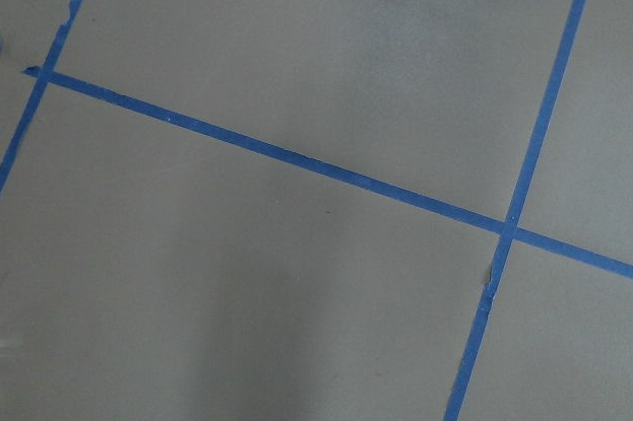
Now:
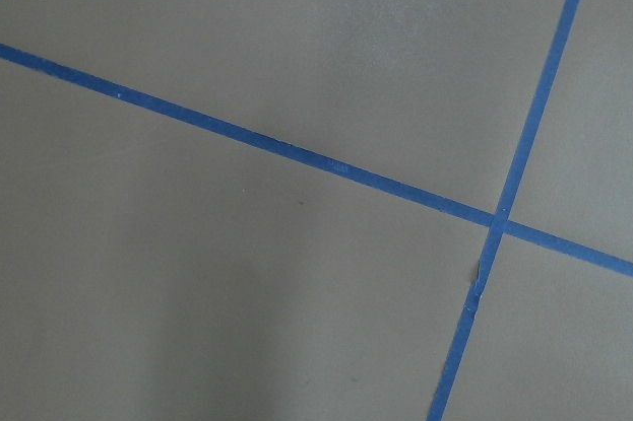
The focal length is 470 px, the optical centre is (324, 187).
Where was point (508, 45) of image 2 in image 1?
[513, 70]
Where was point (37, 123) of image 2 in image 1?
[98, 144]
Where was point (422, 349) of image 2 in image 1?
[440, 346]
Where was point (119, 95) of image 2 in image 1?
[169, 120]
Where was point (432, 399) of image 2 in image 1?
[450, 393]
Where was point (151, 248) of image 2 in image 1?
[196, 253]
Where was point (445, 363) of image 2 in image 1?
[462, 360]
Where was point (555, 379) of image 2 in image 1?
[565, 376]
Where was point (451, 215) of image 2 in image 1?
[465, 223]
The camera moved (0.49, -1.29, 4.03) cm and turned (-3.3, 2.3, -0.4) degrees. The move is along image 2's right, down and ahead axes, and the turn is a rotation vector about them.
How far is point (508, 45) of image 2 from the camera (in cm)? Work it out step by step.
Same point in image 1: (513, 70)
Lens distortion: small
With the camera's turn undone = (513, 70) rotated by (3.3, -2.3, 0.4) degrees = (495, 44)
Parallax in x = 495 − 508 = -13 px
Pixels from centre = 495 − 324 = 171 px
Depth = (focal length × move right − pixels from centre × move ahead) ÷ parallax = (470 × 0.49 − 171 × 4.03) ÷ (-13) = (230.3 − 689.13) ÷ (-13) = -458.83 ÷ (-13) = 35.3 cm
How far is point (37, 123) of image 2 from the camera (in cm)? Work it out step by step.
Same point in image 1: (98, 144)
Lens distortion: small
With the camera's turn undone = (98, 144) rotated by (3.3, -2.3, 0.4) degrees = (73, 114)
Parallax in x = 73 − 37 = 36 px
Pixels from centre = 73 − 324 = -251 px
Depth = (focal length × move right − pixels from centre × move ahead) ÷ parallax = (470 × 0.49 − (-251) × 4.03) ÷ 36 = (230.3 − (-1011.53)) ÷ 36 = 1241.83 ÷ 36 = 34.5 cm
